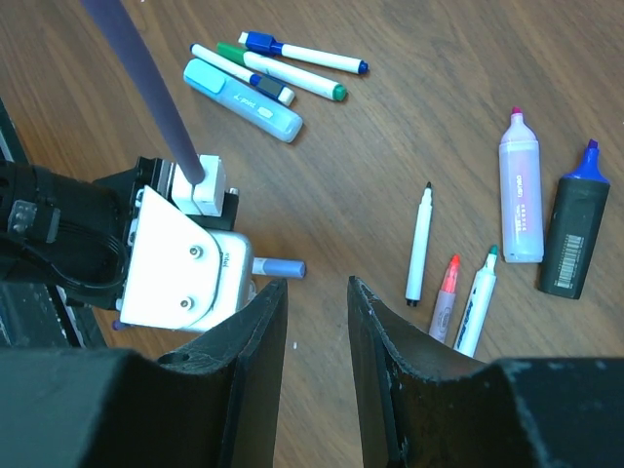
(1) I'd like the distance from the camera to the point at [151, 292]. I need it in centimetres. Number only.
Solution: 14.7
(2) I'd like the distance from the camera to the point at [534, 29]. I need it in centimetres. Number only.
Solution: 26.1
(3) I'd like the distance from the camera to the point at [213, 34]. I need it in centimetres. Number only.
Solution: 33.7
(4) I'd like the distance from the camera to the point at [296, 343]. I need it in centimetres. Number only.
Solution: 29.4
(5) I'd like the distance from the camera to the point at [20, 328]. I need it in centimetres. Number only.
Solution: 37.2
(6) I'd like the distance from the camera to the point at [581, 206]. I need it in centimetres. Number only.
Solution: 23.1
(7) From this vantage point, how far off is the point at [145, 25] (centimetres)? Number only.
Solution: 36.0
(8) What distance is there between the point at [534, 29] and the point at [20, 328] (centimetres)? Number only.
Solution: 51.1
